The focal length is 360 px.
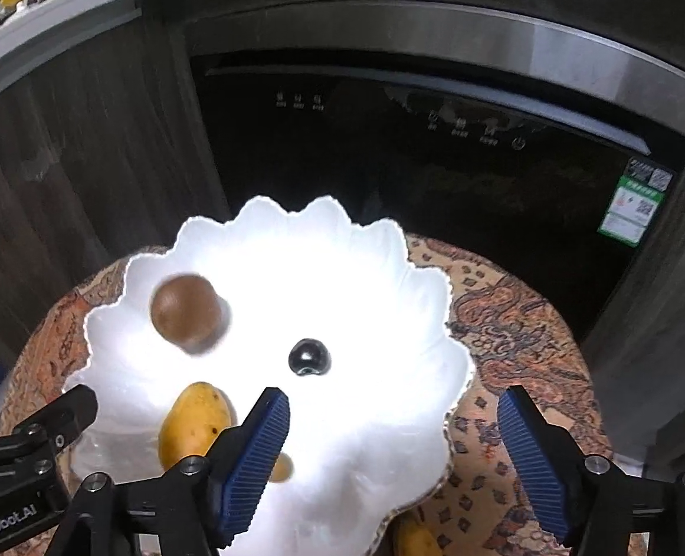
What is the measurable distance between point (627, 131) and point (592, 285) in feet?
0.590

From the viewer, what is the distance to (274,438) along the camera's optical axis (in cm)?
9.8

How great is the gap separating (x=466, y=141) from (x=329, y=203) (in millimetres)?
143

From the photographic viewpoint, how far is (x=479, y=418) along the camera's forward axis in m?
0.229

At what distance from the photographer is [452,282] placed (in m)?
0.315

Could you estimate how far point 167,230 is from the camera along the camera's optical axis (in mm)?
573

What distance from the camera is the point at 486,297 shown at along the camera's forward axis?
11.81 inches

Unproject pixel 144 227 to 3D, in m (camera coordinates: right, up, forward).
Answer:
(-0.326, 0.084, 0.531)

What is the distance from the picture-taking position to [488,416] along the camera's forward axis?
22.9 centimetres

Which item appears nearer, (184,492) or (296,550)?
(184,492)

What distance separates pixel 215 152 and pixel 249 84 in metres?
0.162

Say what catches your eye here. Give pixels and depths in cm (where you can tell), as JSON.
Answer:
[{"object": "patterned orange cloth", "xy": [512, 325], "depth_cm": 27.7}, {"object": "dark plum", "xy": [310, 359], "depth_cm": 25.1}, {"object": "yellow mango", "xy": [190, 423], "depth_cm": 21.0}, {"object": "small brownish fruit", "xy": [283, 468]}, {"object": "brown kiwi", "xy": [186, 312], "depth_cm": 24.5}, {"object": "white scalloped bowl", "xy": [388, 272], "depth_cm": 26.8}]

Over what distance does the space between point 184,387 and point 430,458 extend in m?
0.197

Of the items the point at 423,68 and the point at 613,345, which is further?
the point at 613,345

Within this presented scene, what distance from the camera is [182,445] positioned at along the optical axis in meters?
0.199

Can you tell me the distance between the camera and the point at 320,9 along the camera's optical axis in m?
0.288

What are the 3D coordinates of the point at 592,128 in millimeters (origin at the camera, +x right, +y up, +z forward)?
(200, 128, 230)

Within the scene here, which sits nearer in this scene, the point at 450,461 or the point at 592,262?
the point at 450,461
